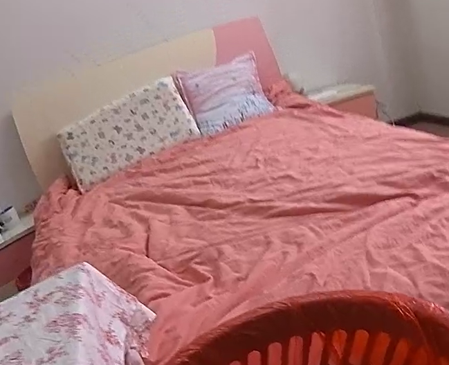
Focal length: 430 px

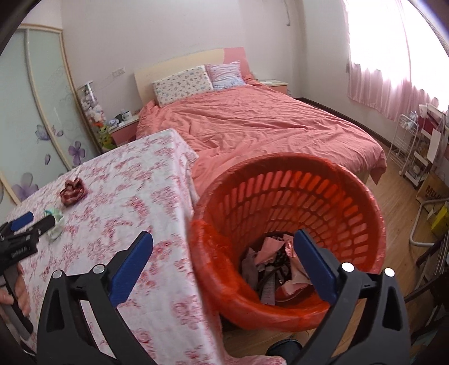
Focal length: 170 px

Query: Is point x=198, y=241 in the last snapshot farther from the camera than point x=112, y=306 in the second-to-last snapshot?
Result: no
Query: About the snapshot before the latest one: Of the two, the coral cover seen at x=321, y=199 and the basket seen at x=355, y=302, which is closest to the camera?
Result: the basket
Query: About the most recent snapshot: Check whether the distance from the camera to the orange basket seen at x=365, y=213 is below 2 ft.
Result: yes
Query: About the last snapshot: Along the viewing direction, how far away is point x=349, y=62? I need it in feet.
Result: about 4.6 ft
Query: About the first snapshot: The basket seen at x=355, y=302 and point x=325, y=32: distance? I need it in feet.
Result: about 8.9 ft
